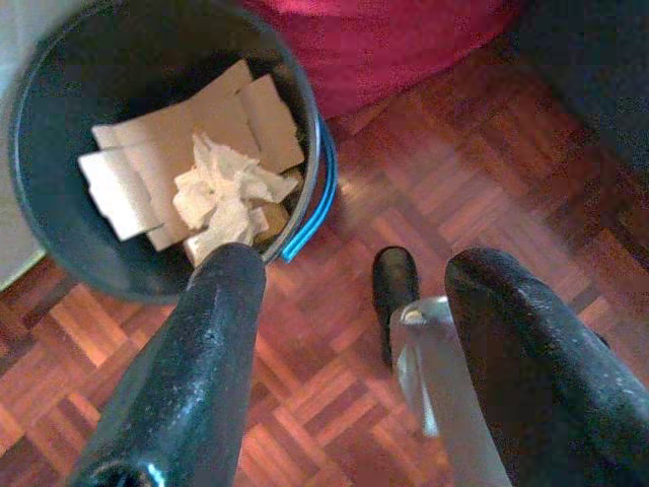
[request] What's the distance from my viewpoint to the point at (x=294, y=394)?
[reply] 65.9 cm.
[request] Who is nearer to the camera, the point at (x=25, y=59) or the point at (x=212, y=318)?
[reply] The point at (x=212, y=318).
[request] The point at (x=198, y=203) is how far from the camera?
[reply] 50.7 cm.
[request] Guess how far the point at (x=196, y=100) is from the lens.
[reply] 50.4 cm.
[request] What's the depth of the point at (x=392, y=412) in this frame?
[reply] 64.9 cm.
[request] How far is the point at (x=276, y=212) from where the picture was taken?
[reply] 49.7 cm.
